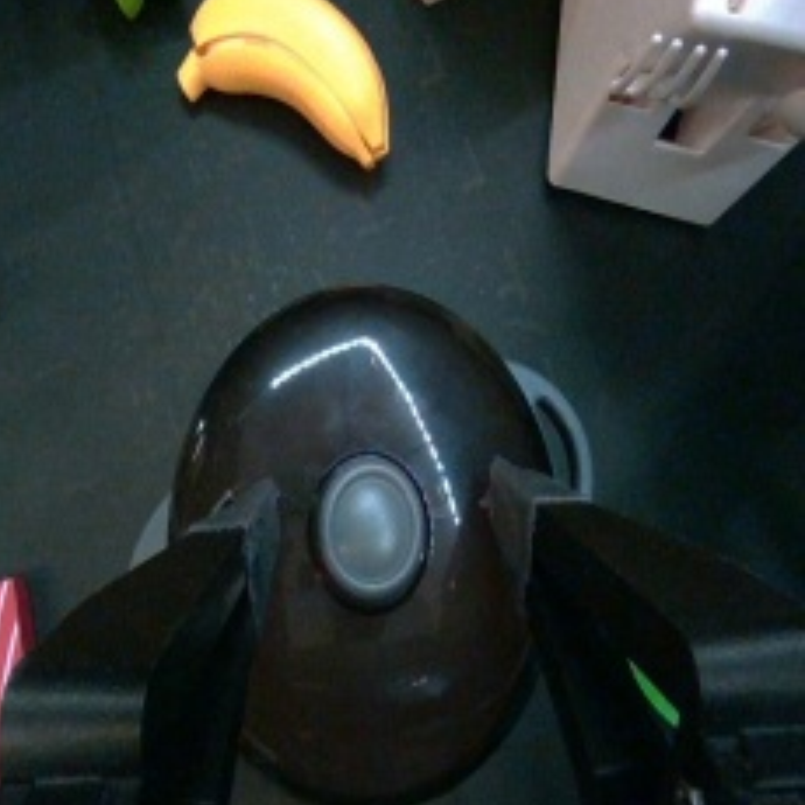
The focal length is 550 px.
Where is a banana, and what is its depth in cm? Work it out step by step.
Pixel: (295, 64)
Opposite edges: (194, 24), (387, 97)
Size in pixels = sqrt((387 - 194)^2 + (97 - 24)^2) = 206 px
Real size ≈ 8.0 cm
Distance = focal length * real size / size in pixels = 550 * 8.0 / 206 = 21.4 cm
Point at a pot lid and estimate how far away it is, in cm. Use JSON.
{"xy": [358, 547], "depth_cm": 13.5}
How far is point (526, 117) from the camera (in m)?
0.243
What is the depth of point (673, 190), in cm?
21.7
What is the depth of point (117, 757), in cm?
7.0
